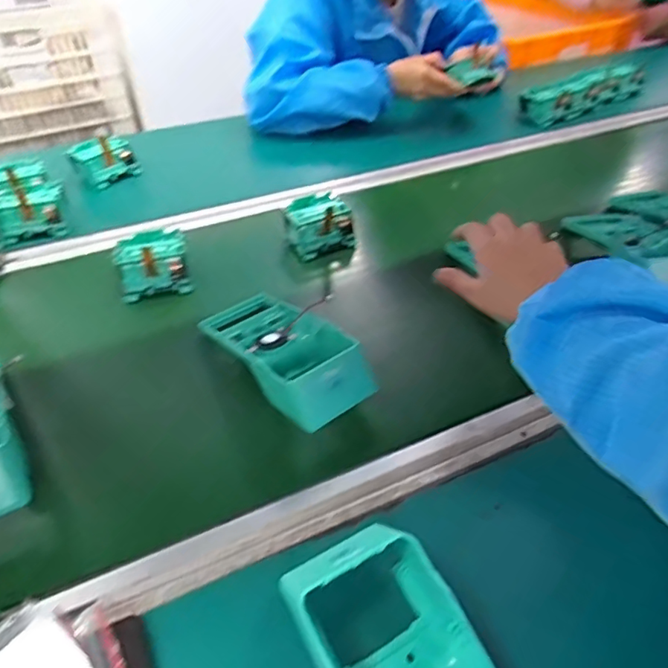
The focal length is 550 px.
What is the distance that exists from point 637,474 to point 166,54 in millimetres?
1344

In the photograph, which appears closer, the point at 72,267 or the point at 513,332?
the point at 513,332

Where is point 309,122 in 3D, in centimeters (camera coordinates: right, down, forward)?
(-4.0, -34.7, 89.6)

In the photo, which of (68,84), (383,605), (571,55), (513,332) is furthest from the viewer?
(68,84)

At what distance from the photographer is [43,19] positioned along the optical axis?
1.398m

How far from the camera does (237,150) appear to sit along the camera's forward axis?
0.921 m

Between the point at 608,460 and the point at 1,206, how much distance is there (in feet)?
2.276

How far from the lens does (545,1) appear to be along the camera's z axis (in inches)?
59.11

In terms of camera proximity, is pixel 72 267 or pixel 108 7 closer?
pixel 72 267

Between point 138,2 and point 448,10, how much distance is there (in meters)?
0.707

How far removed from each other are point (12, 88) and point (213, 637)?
145.6cm

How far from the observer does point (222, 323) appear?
55.7 cm

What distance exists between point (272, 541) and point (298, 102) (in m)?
0.707

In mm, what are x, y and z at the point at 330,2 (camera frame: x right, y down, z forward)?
(-6, -550, 908)

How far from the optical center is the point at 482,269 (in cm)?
45.6

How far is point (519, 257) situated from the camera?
44.4cm

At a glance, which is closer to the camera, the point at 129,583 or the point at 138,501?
the point at 129,583

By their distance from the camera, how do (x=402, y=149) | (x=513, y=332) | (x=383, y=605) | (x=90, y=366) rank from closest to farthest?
(x=383, y=605) → (x=513, y=332) → (x=90, y=366) → (x=402, y=149)

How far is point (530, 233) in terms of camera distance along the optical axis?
0.462 meters

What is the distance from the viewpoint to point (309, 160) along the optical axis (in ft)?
3.051

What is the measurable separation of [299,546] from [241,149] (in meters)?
0.717

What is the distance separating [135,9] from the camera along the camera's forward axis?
1262mm

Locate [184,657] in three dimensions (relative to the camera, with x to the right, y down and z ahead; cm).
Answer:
(-9.1, 19.7, 33.4)
